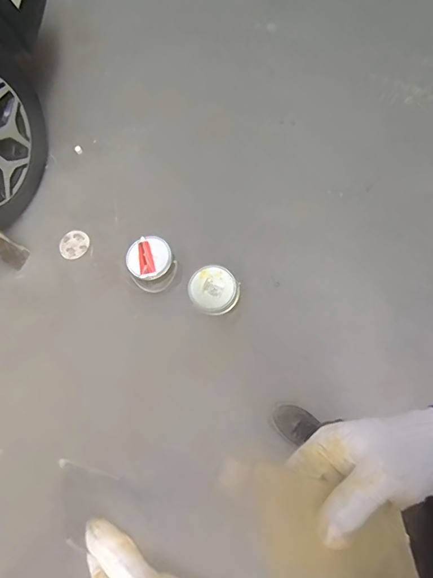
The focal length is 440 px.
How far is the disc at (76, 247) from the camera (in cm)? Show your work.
Endpoints: (58, 245), (90, 245)
Real size ≈ 12.4 cm
Size in the image = 90 - 58 = 32 px
Distance from the camera = focal length × real size / size in the image = 440 × 12.4 / 32 = 170.5 cm
